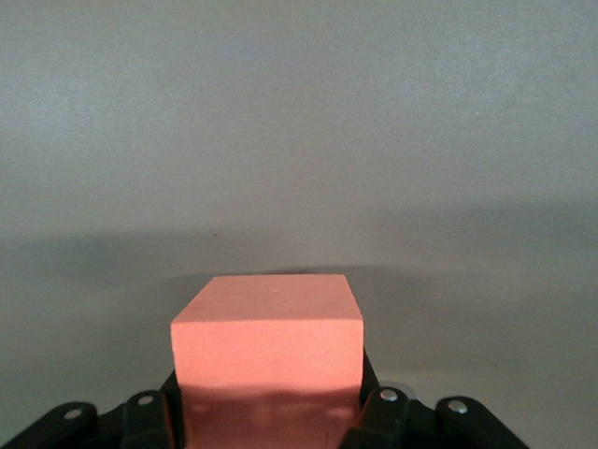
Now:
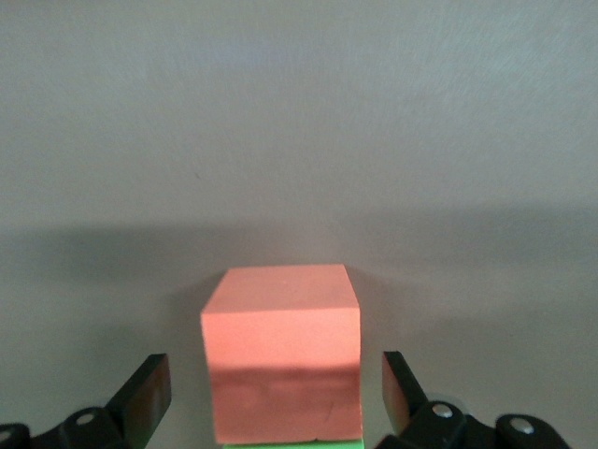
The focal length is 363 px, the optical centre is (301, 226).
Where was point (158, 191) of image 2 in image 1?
[180, 246]
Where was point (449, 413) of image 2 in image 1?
on the gripper
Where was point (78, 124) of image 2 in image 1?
[110, 191]
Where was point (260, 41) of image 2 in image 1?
[267, 116]
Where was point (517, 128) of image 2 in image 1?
[495, 185]
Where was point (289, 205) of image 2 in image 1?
[296, 256]
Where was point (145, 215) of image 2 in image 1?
[169, 267]
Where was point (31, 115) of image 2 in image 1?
[68, 184]
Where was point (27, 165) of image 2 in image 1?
[65, 226]
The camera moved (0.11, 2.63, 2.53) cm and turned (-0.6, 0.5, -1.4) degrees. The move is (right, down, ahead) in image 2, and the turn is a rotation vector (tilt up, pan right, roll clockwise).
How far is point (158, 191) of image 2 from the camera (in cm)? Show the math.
Same point in image 1: (180, 246)
Lens distortion: small
With the camera's turn undone = (180, 246) rotated by (0.6, -0.5, 1.4) degrees = (176, 239)
Shift in y = 239 - 191 = 48 px
Pixels from centre = 239 - 226 = 13 px
Depth = (focal length × move down - pixels from centre × move ahead) / shift = (363 × 2.63 - 13 × 2.53) / 48 = (954.69 - 32.89) / 48 = 921.8 / 48 = 19.2 cm
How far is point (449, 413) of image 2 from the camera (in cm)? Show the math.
Same point in image 1: it moves with the camera, so can't triangulate
Depth by eye ≈ 10.2 cm
